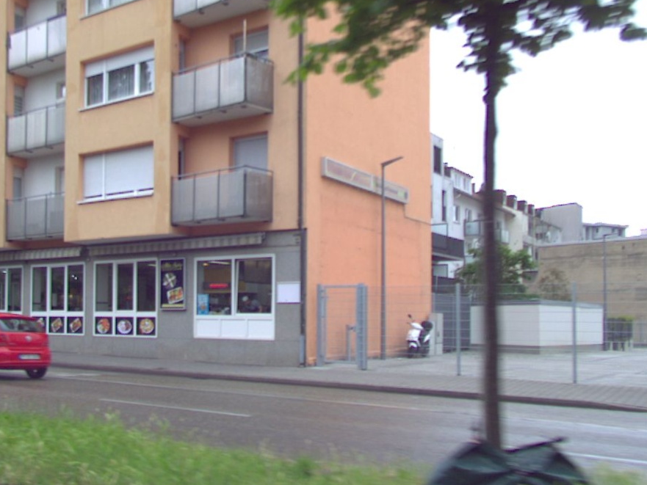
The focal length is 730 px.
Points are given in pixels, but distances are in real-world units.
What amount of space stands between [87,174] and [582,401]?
15.9 meters

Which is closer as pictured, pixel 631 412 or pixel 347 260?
pixel 631 412

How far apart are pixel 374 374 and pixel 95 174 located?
35.6ft

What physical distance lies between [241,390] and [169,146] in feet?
27.9

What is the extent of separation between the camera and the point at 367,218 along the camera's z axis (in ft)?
75.6

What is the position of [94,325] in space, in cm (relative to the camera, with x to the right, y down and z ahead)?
(-753, 264, 2329)

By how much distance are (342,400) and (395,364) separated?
8.95 meters

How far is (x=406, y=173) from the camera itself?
2601cm

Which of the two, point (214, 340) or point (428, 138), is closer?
point (214, 340)

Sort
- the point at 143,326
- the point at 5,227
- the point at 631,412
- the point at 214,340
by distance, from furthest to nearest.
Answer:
1. the point at 5,227
2. the point at 143,326
3. the point at 214,340
4. the point at 631,412

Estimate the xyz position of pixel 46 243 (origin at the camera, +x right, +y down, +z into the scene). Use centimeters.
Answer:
(-962, 1, 2456)

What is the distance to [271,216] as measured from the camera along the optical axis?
20.0m

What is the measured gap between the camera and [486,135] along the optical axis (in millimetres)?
4482

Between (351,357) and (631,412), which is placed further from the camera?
(351,357)

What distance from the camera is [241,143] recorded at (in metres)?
21.0

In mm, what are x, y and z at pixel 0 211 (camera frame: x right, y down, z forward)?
(-11242, -1087, 24418)

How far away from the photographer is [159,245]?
71.4 feet

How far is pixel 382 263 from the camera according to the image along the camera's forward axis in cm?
2320

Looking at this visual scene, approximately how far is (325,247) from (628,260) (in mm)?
51621

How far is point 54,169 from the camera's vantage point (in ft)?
80.8

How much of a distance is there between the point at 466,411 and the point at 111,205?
44.4 ft

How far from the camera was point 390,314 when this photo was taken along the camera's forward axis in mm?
24249

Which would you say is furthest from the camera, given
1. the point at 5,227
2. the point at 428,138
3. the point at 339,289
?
the point at 428,138
